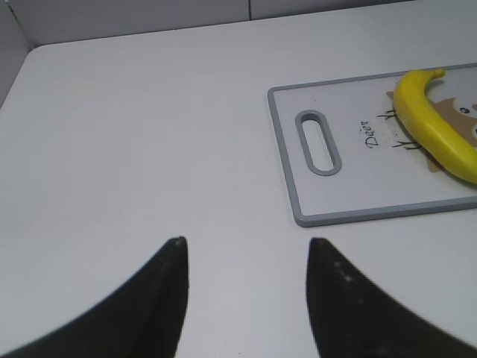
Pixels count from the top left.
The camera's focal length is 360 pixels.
How far must you still advance to be level with the board near (298, 202)?
Roughly 25.6 centimetres

Verify: TCP axis passes within 5 centimetres of the board near (298, 202).
No

